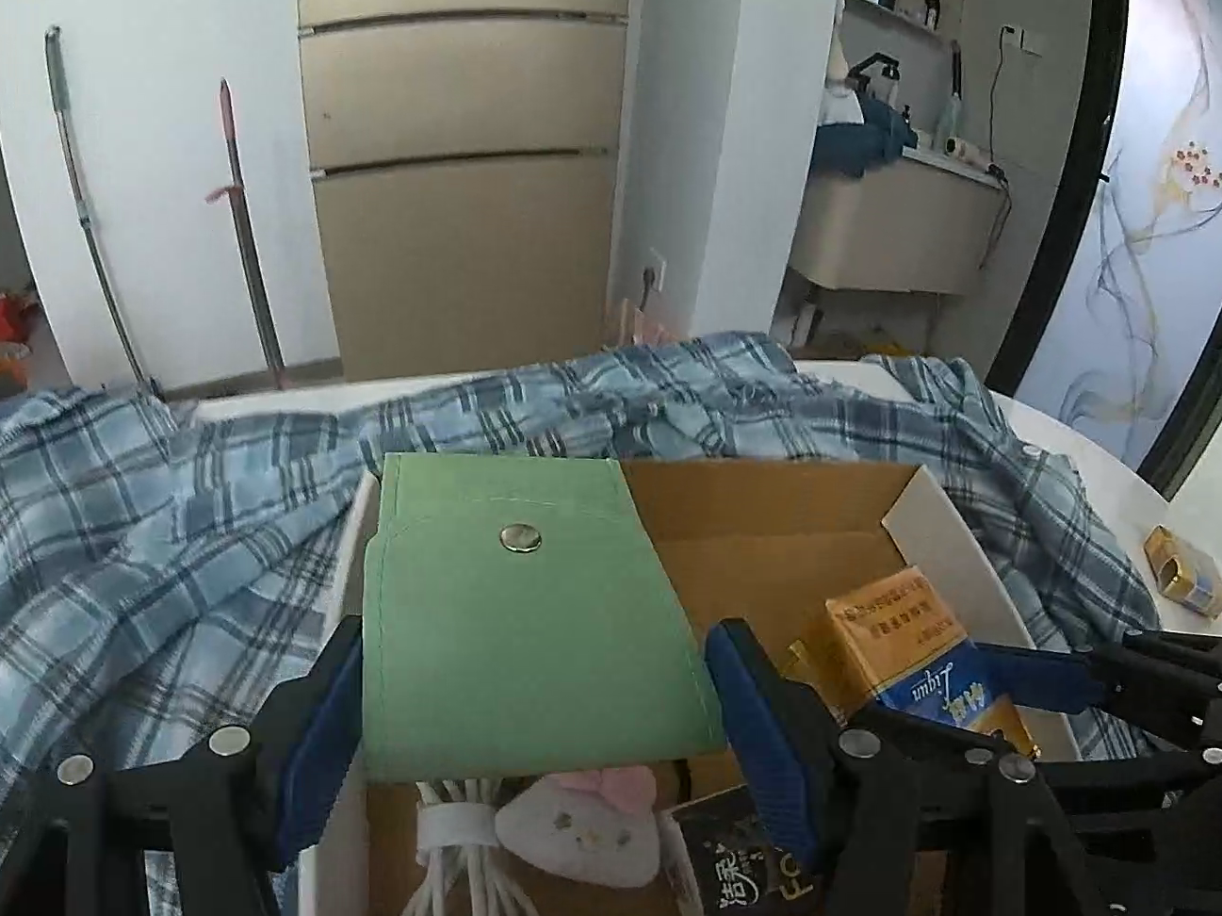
How wide must the gripper open to fit around the green pouch at [557, 656] in inches? A rough figure will do. 3 in.
How far do you reckon the blue plaid cloth at [128, 571] is from the cardboard box at [757, 542] in inches? A rough figure will do. 11 in.
Quick one: the green pouch at [557, 656] or the cardboard box at [757, 542], which is farther out from the camera? The cardboard box.
Camera distance of the blue plaid cloth at [128, 571] in inches? A rough figure will do. 8 in.
